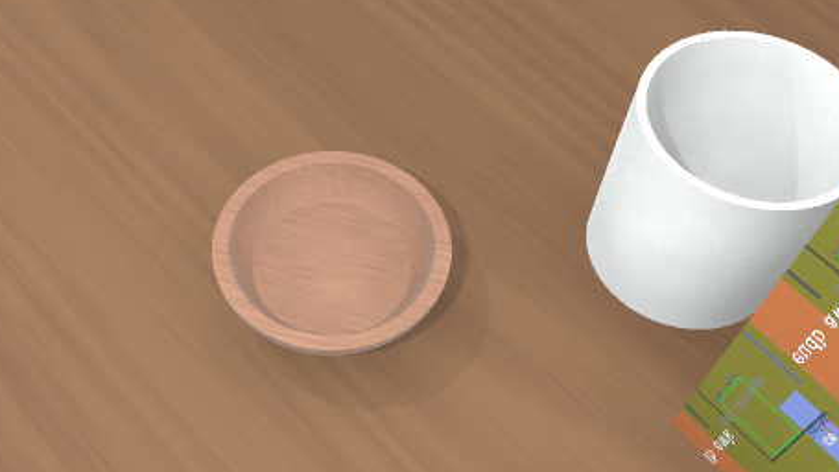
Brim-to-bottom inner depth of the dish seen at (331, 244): 0.4 inches
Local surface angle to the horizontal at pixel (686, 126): 89 deg
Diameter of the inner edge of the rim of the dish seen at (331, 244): 2.1 inches
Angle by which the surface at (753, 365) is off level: 90 deg
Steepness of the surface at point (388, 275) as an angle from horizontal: 0 deg
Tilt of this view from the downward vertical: 35 deg
